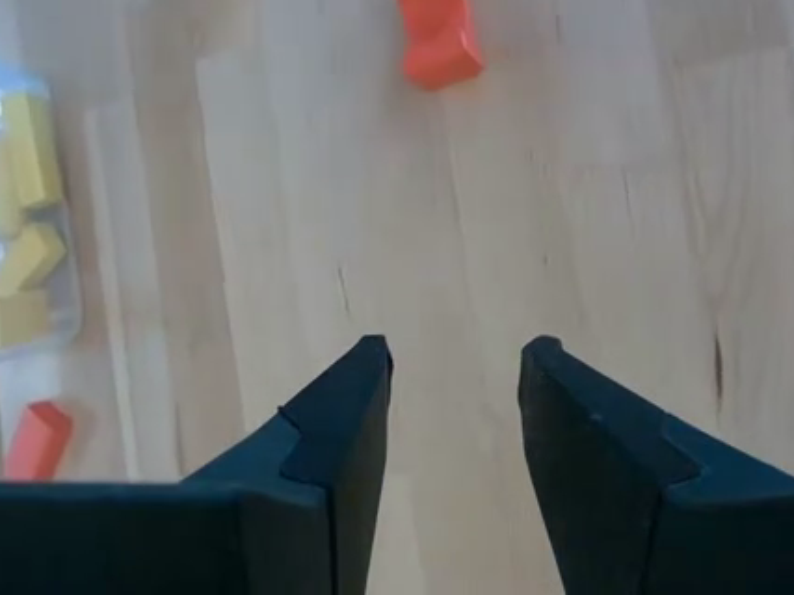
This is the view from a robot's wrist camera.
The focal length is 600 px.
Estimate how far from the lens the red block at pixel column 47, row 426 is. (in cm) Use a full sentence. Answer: In this image, the depth of the red block at pixel column 47, row 426 is roughly 37.7 centimeters.
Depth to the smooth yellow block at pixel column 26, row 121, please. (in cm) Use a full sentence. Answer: In camera coordinates, the smooth yellow block at pixel column 26, row 121 has a depth of 37.3 centimeters.
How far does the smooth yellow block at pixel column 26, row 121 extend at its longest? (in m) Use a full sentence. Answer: A ruler laid along the smooth yellow block at pixel column 26, row 121 would read about 0.074 meters.
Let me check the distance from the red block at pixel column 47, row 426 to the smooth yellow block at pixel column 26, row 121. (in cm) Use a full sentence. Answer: The vector from the red block at pixel column 47, row 426 to the smooth yellow block at pixel column 26, row 121 has a length of 19.2 centimeters.
